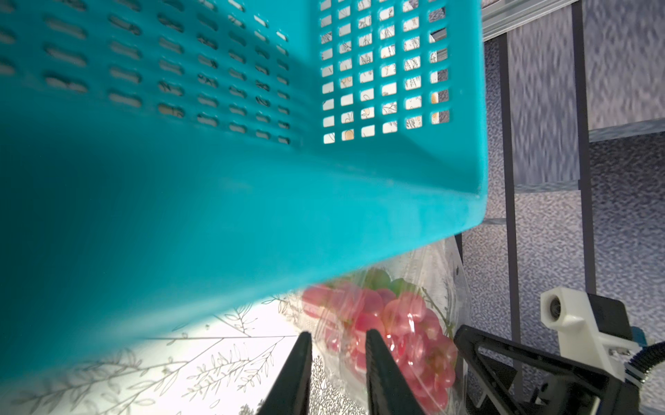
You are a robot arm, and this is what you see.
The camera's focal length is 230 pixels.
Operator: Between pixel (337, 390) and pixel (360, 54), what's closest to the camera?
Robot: Pixel (360, 54).
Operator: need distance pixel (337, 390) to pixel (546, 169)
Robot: 431 mm.
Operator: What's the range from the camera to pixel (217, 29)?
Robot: 119 mm.
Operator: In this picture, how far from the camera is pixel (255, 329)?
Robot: 133 mm.
